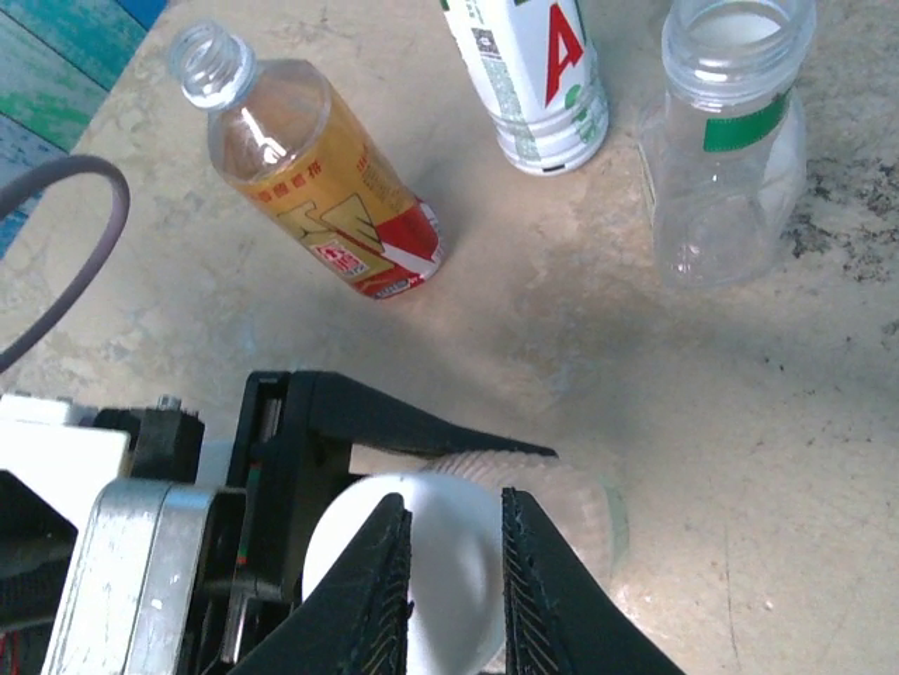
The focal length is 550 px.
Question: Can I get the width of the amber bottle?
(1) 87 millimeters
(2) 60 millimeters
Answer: (2) 60 millimeters

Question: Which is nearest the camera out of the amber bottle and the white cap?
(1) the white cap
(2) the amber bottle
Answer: (1) the white cap

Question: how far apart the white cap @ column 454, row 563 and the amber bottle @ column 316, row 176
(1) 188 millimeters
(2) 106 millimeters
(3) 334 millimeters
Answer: (1) 188 millimeters

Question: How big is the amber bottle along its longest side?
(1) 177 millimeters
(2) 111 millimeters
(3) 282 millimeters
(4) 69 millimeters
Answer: (1) 177 millimeters

